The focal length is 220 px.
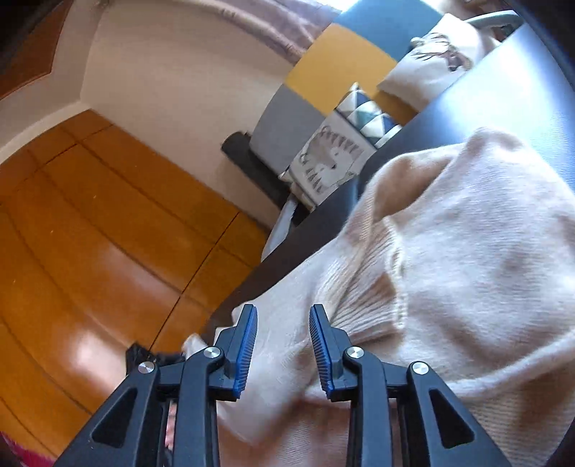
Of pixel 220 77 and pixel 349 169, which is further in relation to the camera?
pixel 220 77

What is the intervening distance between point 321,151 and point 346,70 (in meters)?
0.36

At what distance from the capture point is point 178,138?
124.1 centimetres

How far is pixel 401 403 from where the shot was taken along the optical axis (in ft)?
0.20

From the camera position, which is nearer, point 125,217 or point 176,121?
point 125,217

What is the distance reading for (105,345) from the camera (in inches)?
25.40

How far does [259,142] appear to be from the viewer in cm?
96.1

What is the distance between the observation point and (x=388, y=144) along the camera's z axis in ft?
0.92

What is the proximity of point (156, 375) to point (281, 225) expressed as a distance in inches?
30.91

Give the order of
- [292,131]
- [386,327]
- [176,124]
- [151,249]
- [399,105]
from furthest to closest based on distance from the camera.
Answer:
1. [176,124]
2. [151,249]
3. [292,131]
4. [399,105]
5. [386,327]

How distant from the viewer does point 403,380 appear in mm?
64

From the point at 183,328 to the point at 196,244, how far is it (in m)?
0.47

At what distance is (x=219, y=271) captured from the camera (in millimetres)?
1181

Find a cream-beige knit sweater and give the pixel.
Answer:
[467,251]

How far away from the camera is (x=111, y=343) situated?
668 mm

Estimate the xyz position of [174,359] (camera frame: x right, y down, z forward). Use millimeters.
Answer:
(-148, 146, 249)

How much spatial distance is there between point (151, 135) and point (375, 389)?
1.79 meters

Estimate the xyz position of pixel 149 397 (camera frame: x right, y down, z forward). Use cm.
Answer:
(-4.5, 4.8, 5.2)
